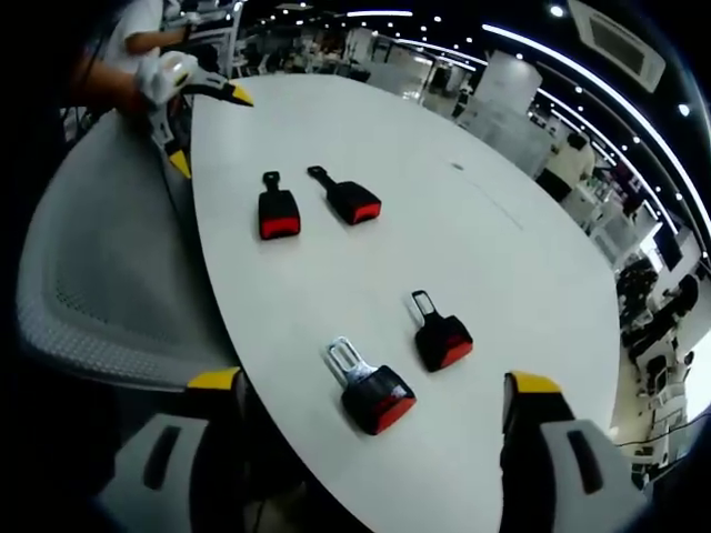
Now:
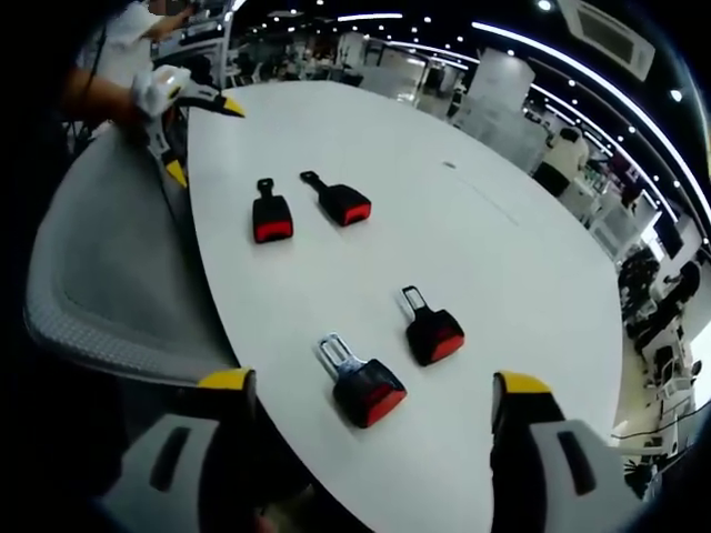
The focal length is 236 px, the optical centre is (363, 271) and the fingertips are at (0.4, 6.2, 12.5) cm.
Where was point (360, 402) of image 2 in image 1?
[369, 409]
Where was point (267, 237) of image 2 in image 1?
[273, 233]
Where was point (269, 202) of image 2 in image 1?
[275, 197]
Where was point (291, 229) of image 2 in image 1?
[298, 226]
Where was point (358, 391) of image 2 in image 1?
[367, 398]
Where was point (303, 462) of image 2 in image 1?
[310, 469]
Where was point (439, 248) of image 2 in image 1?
[447, 250]
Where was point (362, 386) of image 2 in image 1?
[372, 394]
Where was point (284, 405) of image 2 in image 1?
[291, 412]
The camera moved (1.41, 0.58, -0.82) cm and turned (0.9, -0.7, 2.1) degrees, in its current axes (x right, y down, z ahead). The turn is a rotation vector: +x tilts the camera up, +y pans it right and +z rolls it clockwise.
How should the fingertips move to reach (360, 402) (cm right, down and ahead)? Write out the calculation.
Match in image 1: (369, 409)
Lens distortion: too large to triangulate
Estimated depth ~ 16.4 cm
Right of the camera ~ -0.2 cm
Down from the camera ~ 10.2 cm
Offset = (right, down, depth) - fingertips = (-0.2, 10.2, 16.4) - (0.4, 6.2, 12.5) = (-0.6, 4.0, 3.9) cm
Between the fingers? no
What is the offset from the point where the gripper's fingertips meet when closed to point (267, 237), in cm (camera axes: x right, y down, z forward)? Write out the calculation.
Match in image 1: (273, 233)
Lens distortion: small
With the camera's turn undone = (273, 233) rotated by (-0.9, 0.7, -2.1) degrees = (275, 240)
Parallax in x = 275 - 267 = 8 px, too small to triangulate
Estimated depth ~ 26.9 cm
Right of the camera ~ -11.7 cm
Down from the camera ~ -4.3 cm
Offset = (right, down, depth) - fingertips = (-11.7, -4.3, 26.9) - (0.4, 6.2, 12.5) = (-12.1, -10.5, 14.4) cm
Between the fingers? no
